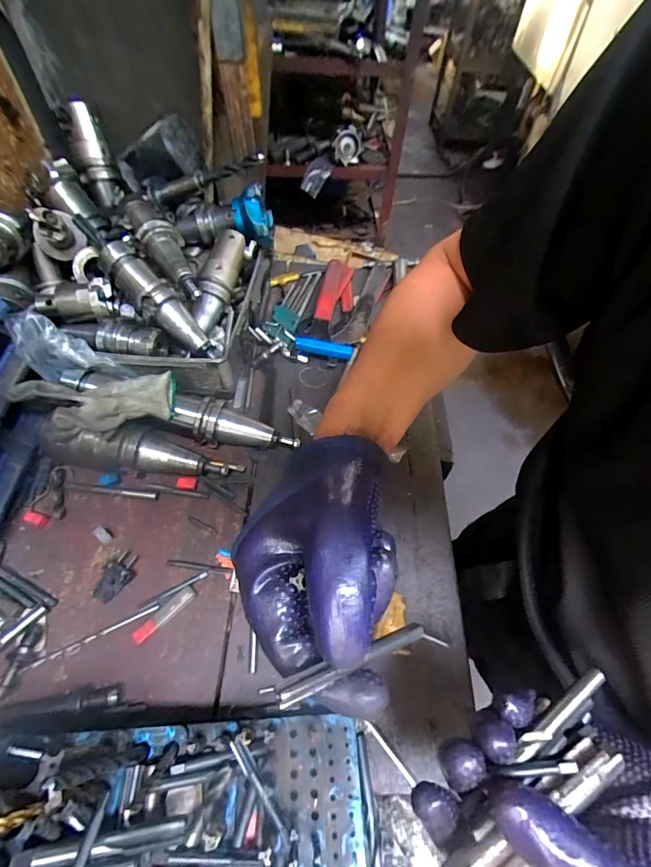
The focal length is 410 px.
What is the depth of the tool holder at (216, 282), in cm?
58.1
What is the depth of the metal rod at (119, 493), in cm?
48.8
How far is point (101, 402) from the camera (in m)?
0.44
